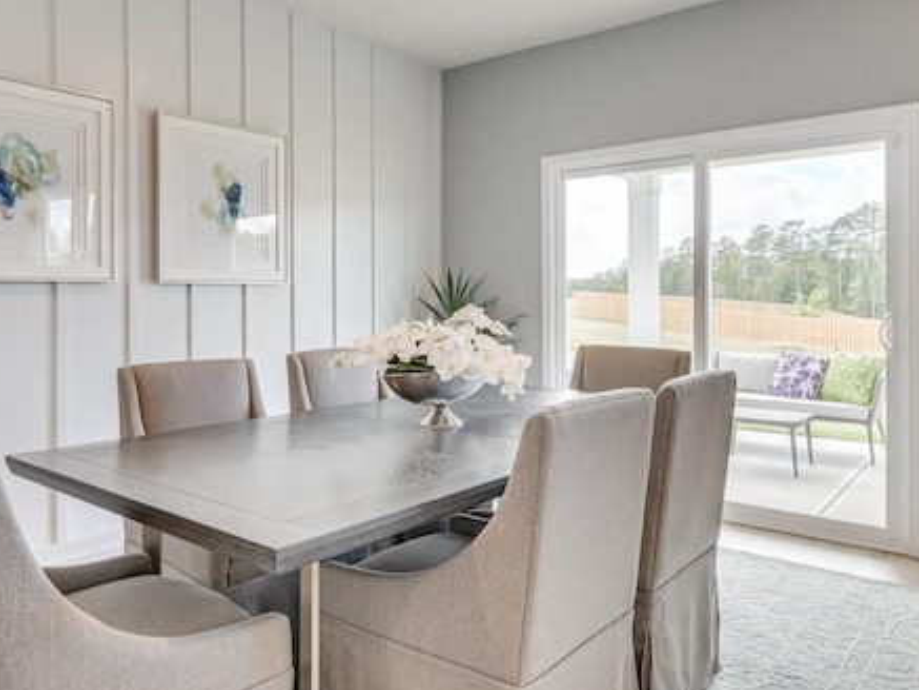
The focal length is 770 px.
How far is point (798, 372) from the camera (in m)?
3.721
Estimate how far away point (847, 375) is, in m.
3.568
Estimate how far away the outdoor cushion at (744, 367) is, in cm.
386.5
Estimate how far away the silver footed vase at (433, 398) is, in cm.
229.5
